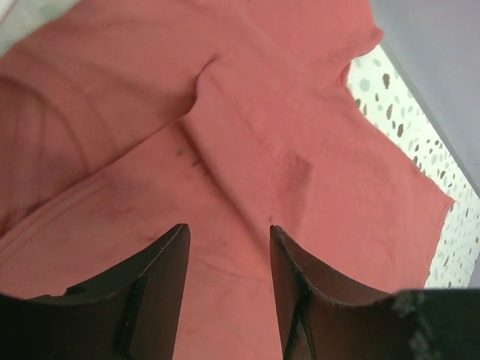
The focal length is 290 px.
Measured along the approach axis, the fingertips are short of the red cloth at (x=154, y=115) by 9.1 cm.
Horizontally, the red cloth is offset from the gripper to the left.
